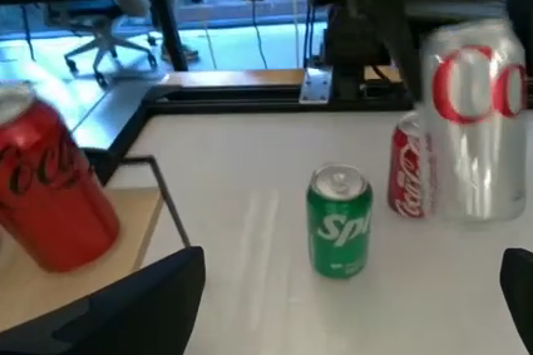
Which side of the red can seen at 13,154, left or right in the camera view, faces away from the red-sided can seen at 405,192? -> Left.
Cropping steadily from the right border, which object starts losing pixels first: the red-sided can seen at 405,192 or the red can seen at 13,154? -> The red-sided can.
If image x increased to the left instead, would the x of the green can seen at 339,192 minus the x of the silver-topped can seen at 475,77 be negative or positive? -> Positive.
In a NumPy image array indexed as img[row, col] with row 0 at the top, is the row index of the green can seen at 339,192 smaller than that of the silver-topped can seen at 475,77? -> No.
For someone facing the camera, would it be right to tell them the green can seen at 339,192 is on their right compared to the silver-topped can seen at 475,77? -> Yes.
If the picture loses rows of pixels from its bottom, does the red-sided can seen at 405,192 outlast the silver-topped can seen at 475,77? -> No.
